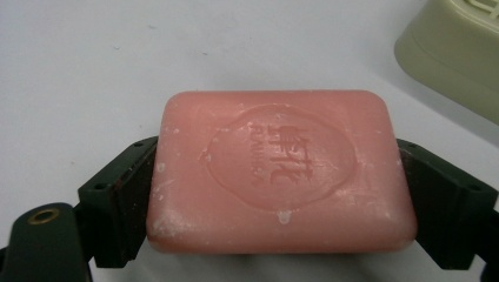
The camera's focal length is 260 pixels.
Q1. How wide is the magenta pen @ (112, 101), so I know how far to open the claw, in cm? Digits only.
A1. no magenta pen in this image

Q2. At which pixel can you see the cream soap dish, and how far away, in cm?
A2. (459, 53), 10.4cm

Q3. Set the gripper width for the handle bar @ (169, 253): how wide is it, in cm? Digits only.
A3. handle bar not found

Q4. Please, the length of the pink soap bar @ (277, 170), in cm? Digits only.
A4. 7.0

